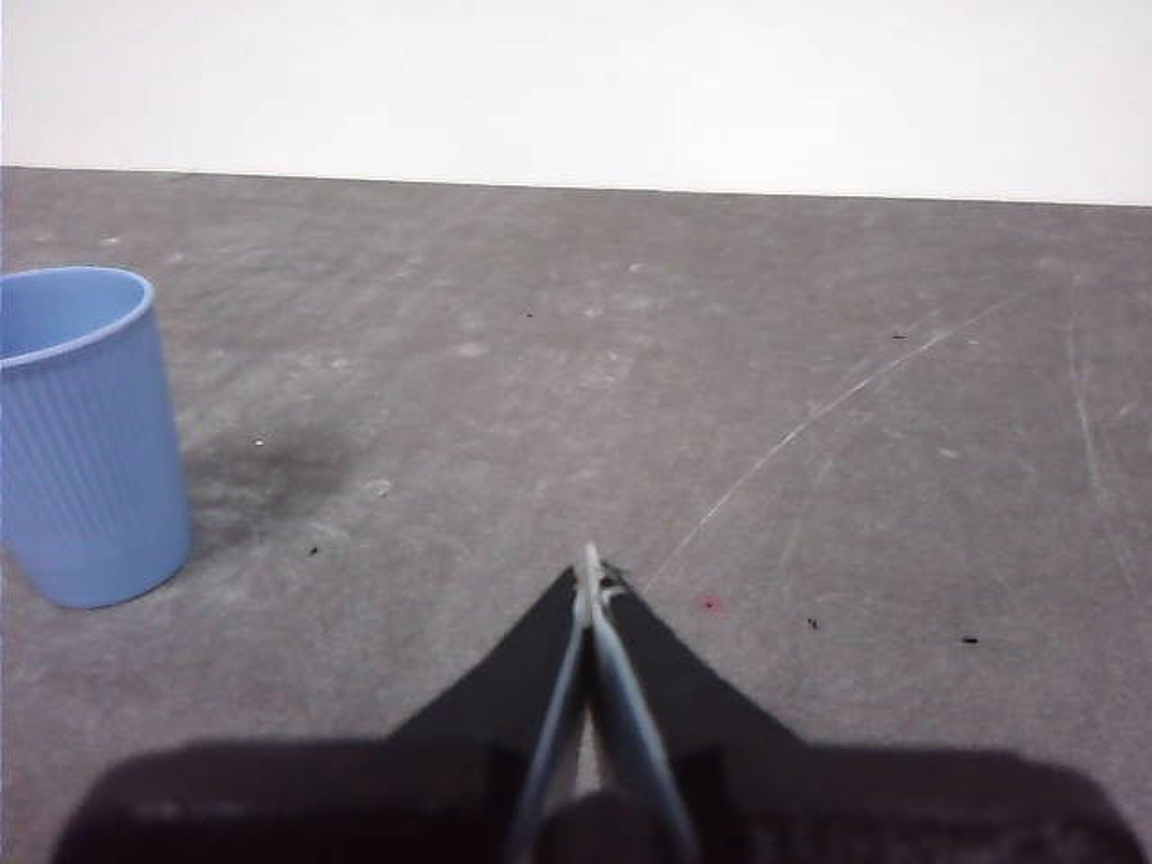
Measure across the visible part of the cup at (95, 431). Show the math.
Real size ≈ 12.4 cm
Opposite edges: (95, 267), (95, 605)
Apparent size = 605 - 267 = 338 px
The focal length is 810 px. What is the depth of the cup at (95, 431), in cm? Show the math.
Depth = focal length × real size / apparent size = 810 × 12.4 / 338 = 29.7 cm
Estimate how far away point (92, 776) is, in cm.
24.2
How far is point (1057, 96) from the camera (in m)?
0.645
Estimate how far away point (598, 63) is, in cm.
69.7
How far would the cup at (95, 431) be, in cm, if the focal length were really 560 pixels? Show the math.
Depth = focal length × real size / apparent size = 560 × 12.4 / 338 = 20.5 cm
